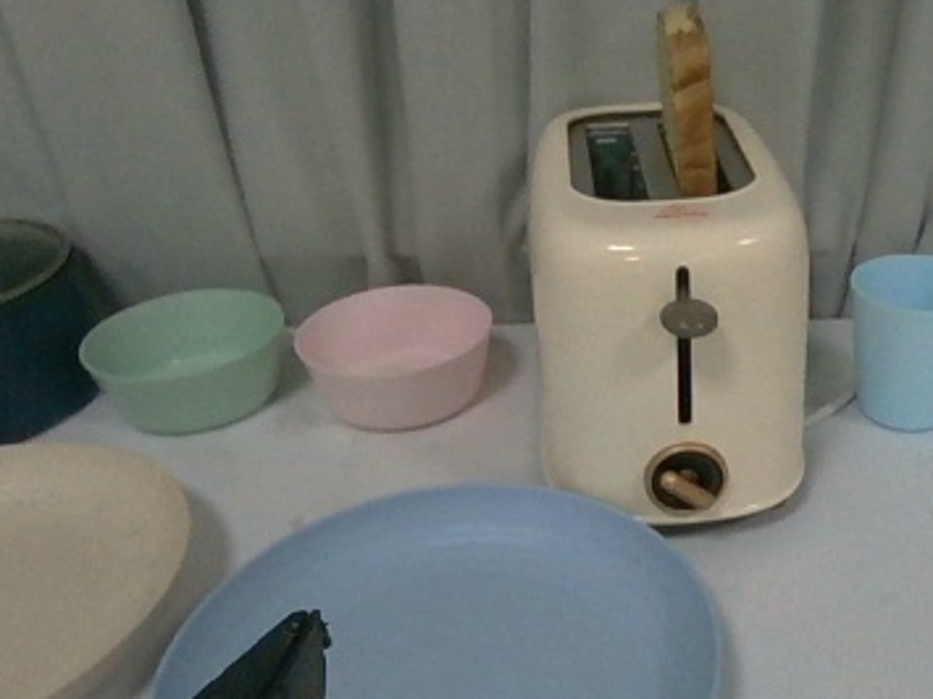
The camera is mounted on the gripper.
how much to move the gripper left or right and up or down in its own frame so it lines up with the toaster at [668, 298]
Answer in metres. 0.009 metres right, 0.126 metres down
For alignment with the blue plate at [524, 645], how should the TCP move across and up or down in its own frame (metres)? 0.054 metres left, 0.258 metres down
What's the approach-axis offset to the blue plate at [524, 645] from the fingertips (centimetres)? roughly 26.2 centimetres
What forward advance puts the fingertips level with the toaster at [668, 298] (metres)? roughly 0.336 metres
